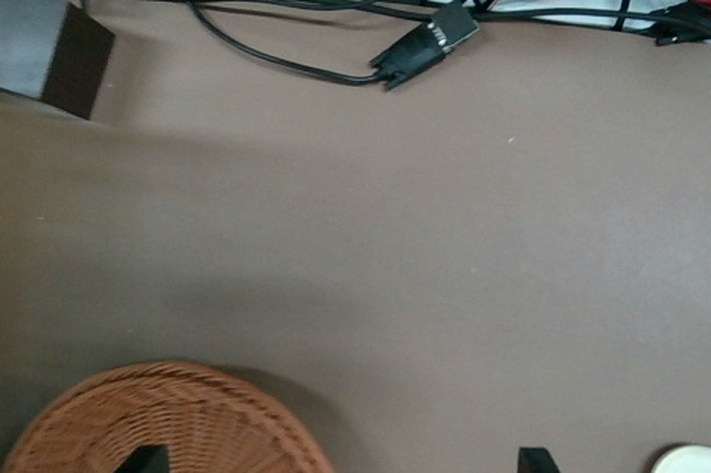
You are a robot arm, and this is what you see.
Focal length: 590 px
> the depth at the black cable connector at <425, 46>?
48.3 centimeters
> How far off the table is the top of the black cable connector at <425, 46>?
2.1 centimeters
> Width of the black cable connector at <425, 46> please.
3.4 centimeters
